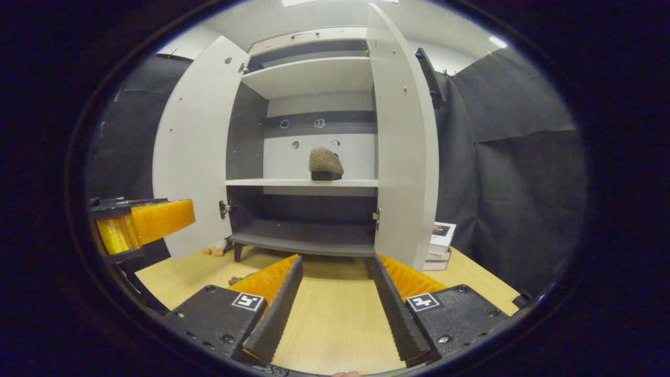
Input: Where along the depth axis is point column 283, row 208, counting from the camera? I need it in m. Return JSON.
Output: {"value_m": 0.722}
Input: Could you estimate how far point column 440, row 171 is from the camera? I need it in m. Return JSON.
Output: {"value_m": 0.826}
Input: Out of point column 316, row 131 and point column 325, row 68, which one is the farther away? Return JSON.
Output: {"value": "point column 316, row 131"}
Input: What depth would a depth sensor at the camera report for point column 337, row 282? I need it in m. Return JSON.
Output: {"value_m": 0.422}
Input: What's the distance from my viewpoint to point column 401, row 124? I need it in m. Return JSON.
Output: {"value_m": 0.196}
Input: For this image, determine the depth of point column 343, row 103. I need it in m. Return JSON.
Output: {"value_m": 0.626}
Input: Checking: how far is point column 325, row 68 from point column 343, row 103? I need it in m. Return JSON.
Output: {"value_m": 0.216}
